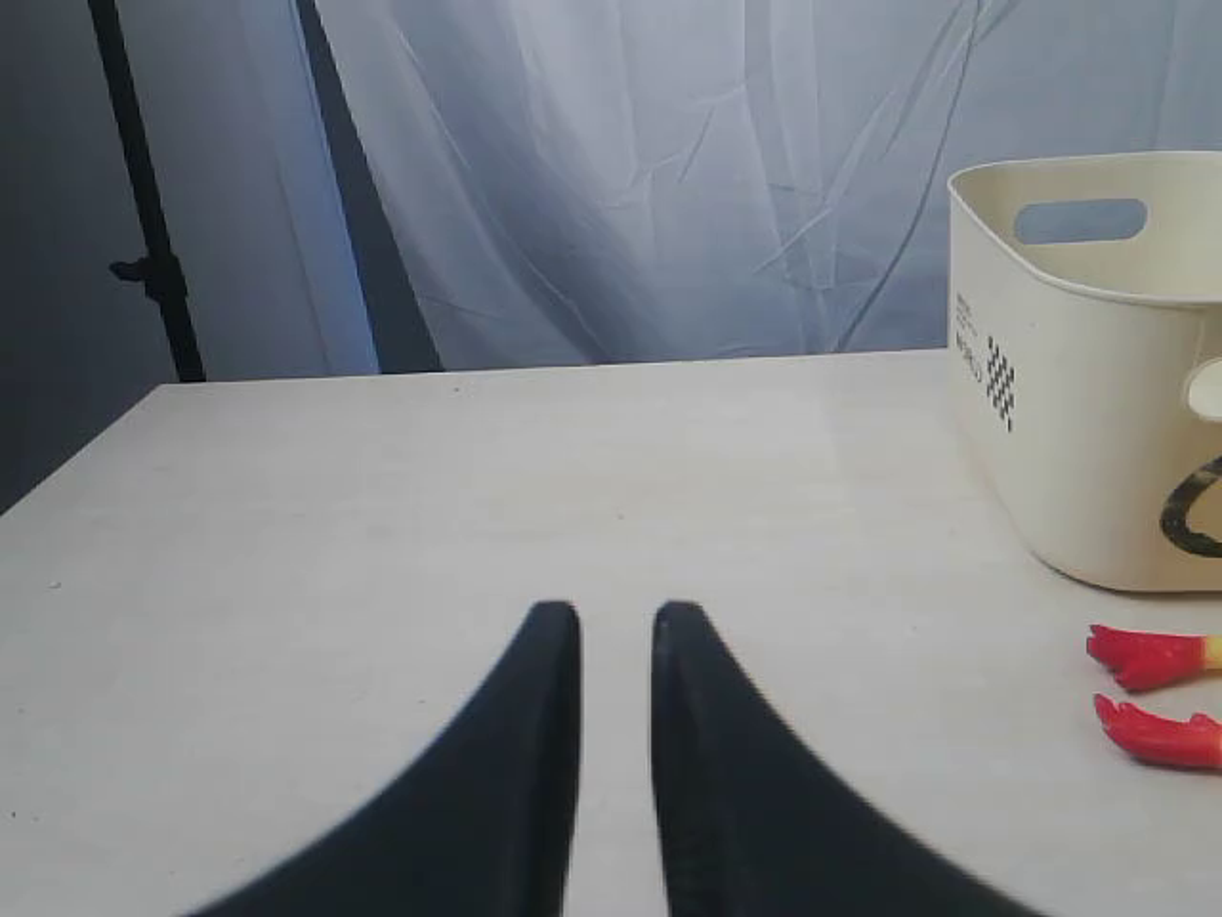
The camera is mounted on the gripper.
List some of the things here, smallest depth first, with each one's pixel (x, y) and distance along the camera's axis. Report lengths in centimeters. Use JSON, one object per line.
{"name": "red chili pepper", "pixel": [1196, 742], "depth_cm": 33.7}
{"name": "red chili pepper", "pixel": [1138, 661], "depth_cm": 37.4}
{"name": "beige plastic basket", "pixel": [1087, 377], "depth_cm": 37.7}
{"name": "black tripod stand", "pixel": [161, 274], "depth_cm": 80.3}
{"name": "translucent plastic sheet", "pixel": [558, 180], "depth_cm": 82.8}

